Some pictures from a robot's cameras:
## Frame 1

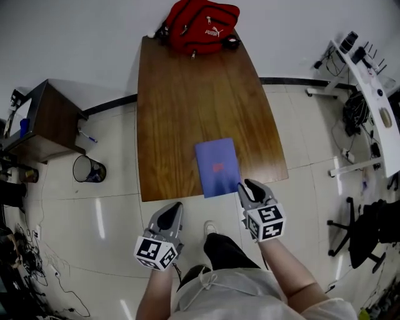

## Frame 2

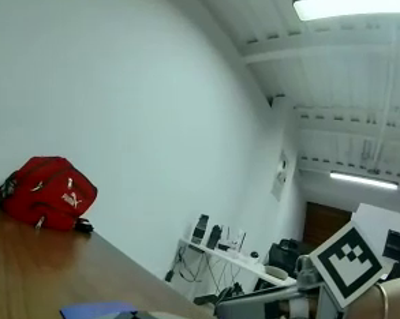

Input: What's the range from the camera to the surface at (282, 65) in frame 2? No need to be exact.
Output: The camera is 2.6 metres from the surface at (282, 65) in frame 2.
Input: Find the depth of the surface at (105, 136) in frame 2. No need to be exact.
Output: 1.1 metres from the camera.
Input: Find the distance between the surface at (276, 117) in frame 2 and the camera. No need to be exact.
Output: Estimated at 3.0 metres.
